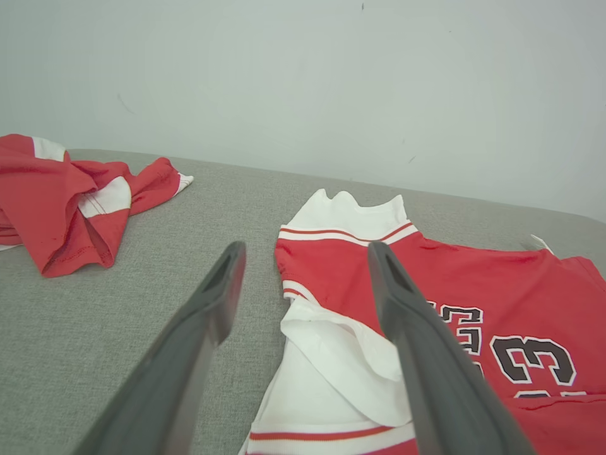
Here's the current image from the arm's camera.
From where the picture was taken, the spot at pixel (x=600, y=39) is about 0.53 metres away.
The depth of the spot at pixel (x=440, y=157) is 0.64 metres.
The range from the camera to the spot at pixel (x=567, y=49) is 0.53 metres.
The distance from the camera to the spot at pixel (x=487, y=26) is 0.51 metres.
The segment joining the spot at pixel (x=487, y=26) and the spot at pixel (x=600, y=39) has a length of 0.23 metres.
